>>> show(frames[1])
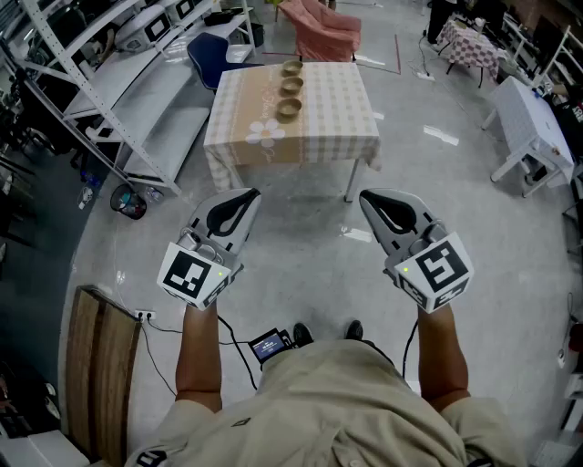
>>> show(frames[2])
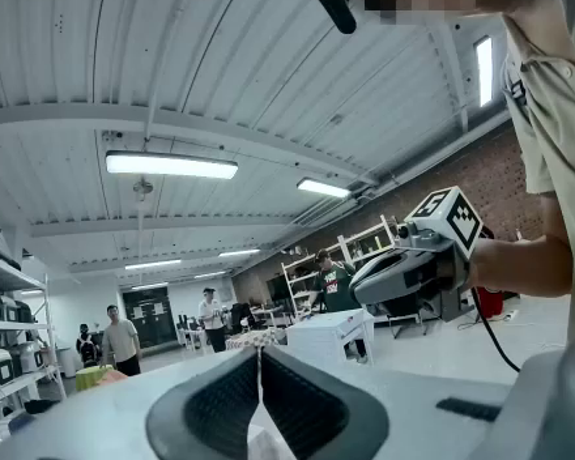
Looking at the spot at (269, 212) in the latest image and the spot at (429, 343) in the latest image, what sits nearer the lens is the spot at (429, 343) in the latest image.
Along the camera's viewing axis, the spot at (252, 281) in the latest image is 5.62 metres out.
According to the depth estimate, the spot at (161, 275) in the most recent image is 4.49 metres from the camera.
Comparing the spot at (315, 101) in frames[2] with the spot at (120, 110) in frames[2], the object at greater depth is the spot at (315, 101) in frames[2].
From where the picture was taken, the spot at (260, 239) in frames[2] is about 5.26 metres away.
